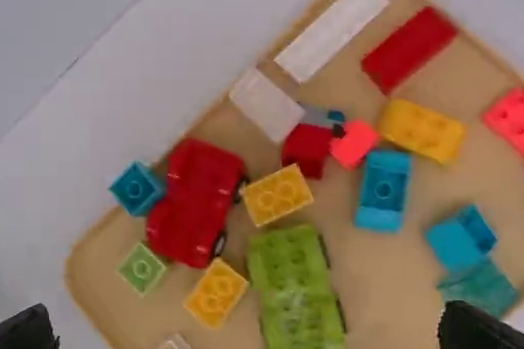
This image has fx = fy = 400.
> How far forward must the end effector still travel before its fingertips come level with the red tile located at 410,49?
about 9.4 in
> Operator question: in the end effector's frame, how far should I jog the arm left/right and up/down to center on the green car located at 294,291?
right: 1.4 in; down: 5.2 in
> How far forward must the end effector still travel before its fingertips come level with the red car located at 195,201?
about 8.1 in
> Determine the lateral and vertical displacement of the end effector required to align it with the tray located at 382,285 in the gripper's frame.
right: 4.1 in; down: 5.3 in
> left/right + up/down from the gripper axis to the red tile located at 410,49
right: 4.8 in; up: 1.2 in
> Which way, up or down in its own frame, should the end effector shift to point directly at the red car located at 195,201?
down
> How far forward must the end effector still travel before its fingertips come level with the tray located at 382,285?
about 6.7 in
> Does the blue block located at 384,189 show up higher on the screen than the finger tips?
yes
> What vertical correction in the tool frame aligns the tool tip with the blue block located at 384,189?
down: 2.5 in
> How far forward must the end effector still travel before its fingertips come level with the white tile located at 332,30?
about 10.8 in
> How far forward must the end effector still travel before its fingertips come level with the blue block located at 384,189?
about 7.5 in
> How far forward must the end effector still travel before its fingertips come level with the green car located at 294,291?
about 6.3 in
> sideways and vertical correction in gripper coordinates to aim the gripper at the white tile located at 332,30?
right: 2.7 in; up: 1.6 in
